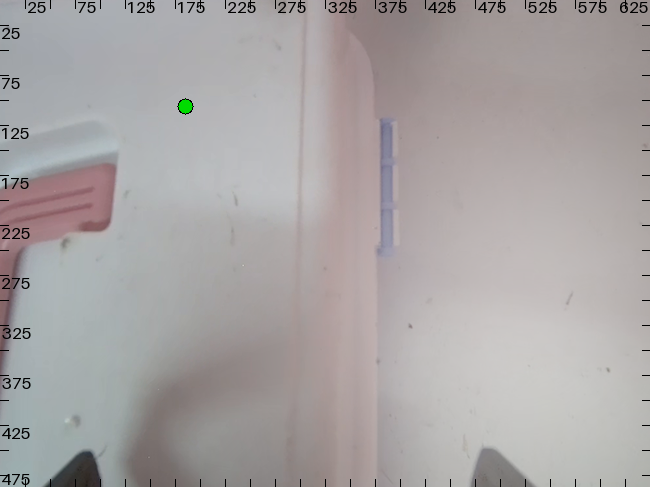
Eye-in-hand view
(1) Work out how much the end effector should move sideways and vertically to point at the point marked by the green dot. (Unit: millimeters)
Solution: left 23 mm, then up 61 mm
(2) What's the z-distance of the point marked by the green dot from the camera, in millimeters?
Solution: around 118 mm
